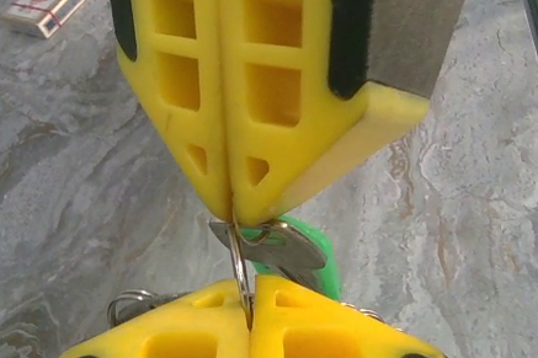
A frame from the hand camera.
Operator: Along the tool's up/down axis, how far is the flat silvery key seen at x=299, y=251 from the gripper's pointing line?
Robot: 6 mm up
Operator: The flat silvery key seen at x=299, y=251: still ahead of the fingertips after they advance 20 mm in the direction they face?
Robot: no
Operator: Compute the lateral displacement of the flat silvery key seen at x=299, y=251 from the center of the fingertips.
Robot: 11 mm to the right
